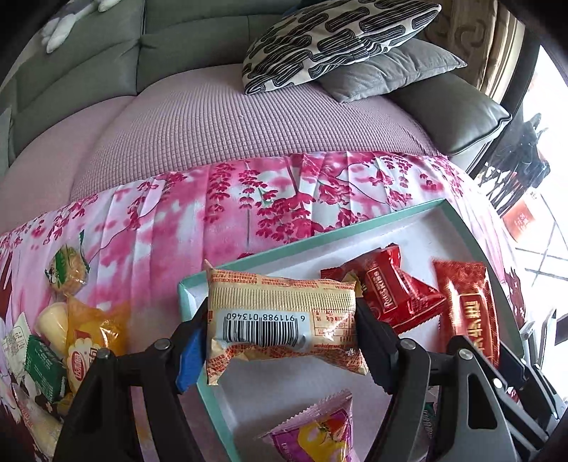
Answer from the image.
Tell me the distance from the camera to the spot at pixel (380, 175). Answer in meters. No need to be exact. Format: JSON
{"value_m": 0.25}
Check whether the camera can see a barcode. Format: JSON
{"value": true}
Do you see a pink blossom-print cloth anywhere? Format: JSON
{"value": true}
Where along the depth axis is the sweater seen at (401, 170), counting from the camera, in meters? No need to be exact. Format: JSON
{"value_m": null}
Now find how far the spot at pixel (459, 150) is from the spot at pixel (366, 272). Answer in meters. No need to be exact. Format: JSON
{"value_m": 0.45}
